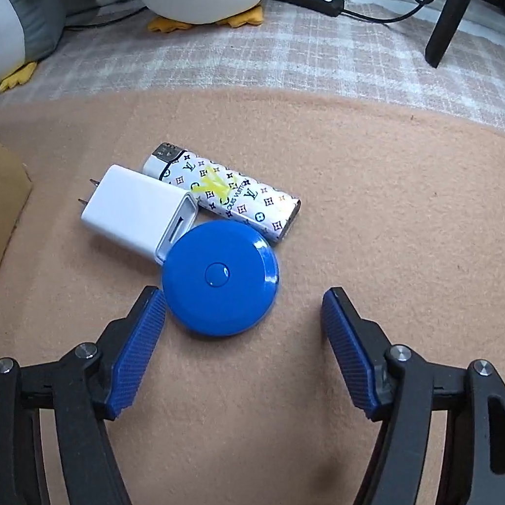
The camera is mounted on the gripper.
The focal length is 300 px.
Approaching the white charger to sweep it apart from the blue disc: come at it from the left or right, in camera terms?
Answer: right
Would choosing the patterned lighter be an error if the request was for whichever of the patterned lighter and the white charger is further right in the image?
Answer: no
